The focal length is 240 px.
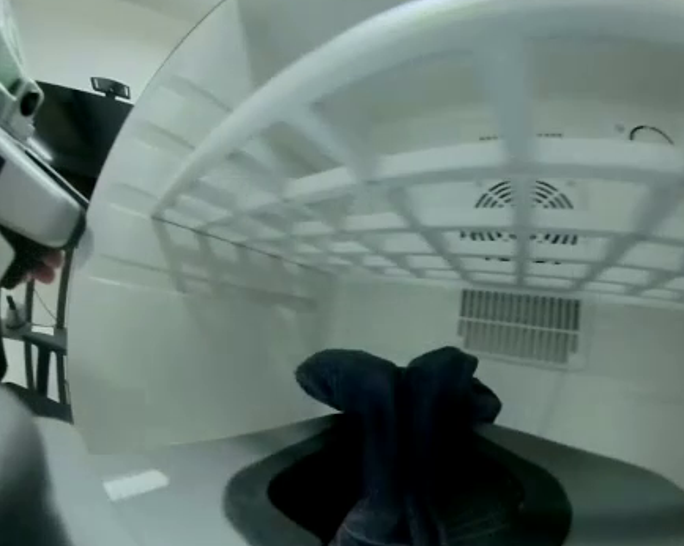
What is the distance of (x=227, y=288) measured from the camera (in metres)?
0.172

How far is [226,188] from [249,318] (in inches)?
3.82

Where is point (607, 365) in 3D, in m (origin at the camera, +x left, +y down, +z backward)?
(-0.173, 0.060, -0.088)

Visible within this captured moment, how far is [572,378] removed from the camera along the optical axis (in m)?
0.102

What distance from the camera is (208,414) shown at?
0.153 m

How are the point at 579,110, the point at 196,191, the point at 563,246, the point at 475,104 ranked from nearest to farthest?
the point at 563,246 → the point at 196,191 → the point at 579,110 → the point at 475,104

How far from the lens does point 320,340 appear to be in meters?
0.238

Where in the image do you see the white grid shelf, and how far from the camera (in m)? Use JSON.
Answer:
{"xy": [524, 191], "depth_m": 0.046}

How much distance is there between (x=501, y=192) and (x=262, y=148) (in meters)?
0.194

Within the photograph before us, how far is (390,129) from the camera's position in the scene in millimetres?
259

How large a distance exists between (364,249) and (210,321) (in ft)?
0.388

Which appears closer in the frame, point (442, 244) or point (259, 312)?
point (442, 244)

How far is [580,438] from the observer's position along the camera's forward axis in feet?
0.279

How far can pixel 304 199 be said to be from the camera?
80mm

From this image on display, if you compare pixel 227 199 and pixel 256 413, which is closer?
pixel 227 199

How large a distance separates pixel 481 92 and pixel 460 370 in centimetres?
25.4

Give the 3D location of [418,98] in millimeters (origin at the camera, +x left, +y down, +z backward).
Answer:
(-70, -187, -215)

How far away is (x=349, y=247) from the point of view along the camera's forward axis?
0.141 meters
